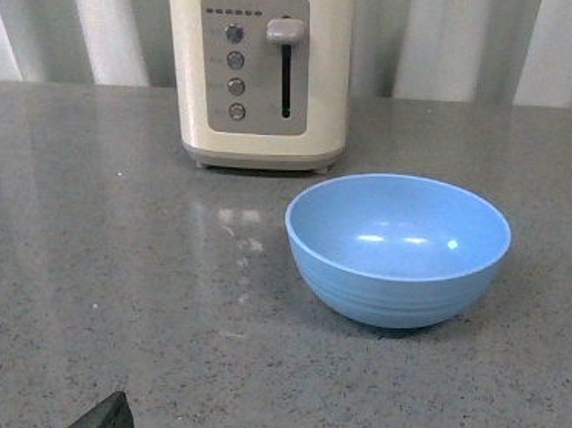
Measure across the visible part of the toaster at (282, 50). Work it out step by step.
Physical span ≈ 14.2 cm
Edge pixels: (174, 47), (349, 53)
Span in pixels = sqrt((349 - 174)^2 + (53 - 47)^2) = 175 px
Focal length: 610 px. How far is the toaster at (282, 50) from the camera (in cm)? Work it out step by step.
Distance = focal length * physical span / span in pixels = 610 * 14.2 / 175 = 49.5 cm
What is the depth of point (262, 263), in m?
0.432
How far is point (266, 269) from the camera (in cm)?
42.5
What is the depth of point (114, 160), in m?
0.581
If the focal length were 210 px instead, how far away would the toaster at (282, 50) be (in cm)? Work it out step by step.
Distance = focal length * physical span / span in pixels = 210 * 14.2 / 175 = 17.0 cm
